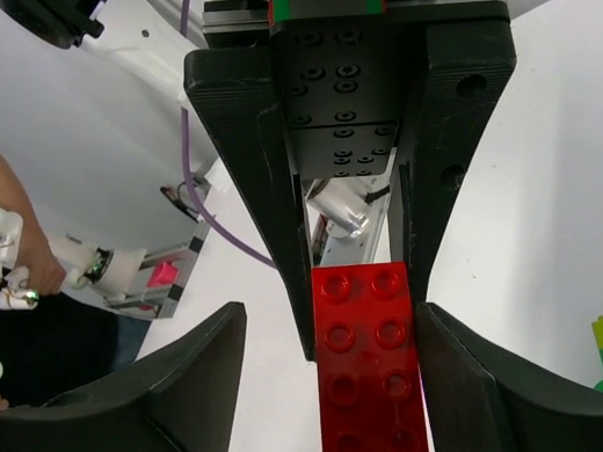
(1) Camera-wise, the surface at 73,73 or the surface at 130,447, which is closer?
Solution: The surface at 130,447
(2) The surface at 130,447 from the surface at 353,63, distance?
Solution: 10.5 centimeters
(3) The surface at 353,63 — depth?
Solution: 12.7 centimeters
